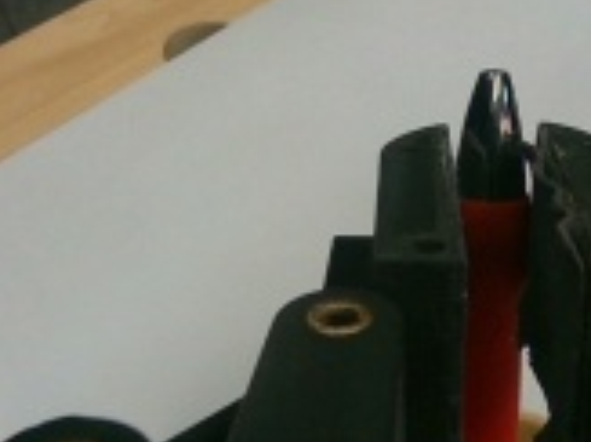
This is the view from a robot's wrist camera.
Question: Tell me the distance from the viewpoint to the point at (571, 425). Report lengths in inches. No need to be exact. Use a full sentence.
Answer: The point at (571, 425) has a depth from the camera of 3 inches.

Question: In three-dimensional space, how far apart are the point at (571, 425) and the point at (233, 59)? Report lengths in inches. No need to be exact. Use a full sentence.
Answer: The real-world distance between the point at (571, 425) and the point at (233, 59) is approximately 14 inches.

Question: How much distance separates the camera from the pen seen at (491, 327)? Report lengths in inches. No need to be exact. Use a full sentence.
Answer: The pen seen at (491, 327) is at a depth of 4 inches.

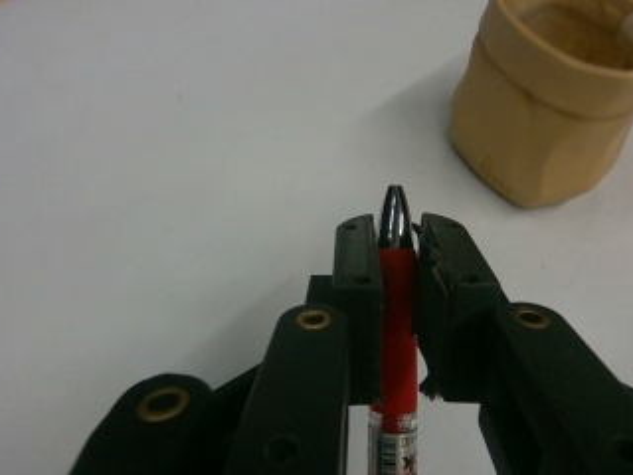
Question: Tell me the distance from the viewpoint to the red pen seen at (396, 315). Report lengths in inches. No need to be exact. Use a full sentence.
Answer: The red pen seen at (396, 315) has a depth from the camera of 4 inches.

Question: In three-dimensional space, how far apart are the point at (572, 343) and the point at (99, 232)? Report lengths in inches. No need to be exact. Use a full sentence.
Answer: The real-world distance between the point at (572, 343) and the point at (99, 232) is approximately 8 inches.

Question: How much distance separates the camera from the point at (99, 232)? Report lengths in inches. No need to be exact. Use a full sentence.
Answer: The point at (99, 232) is at a depth of 8 inches.

